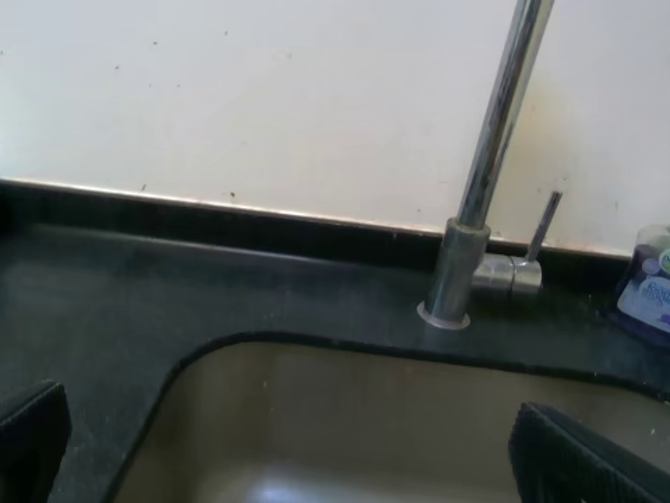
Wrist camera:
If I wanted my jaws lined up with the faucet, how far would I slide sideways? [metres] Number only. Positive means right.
0.16
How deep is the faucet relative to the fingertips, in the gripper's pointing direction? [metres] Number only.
0.29
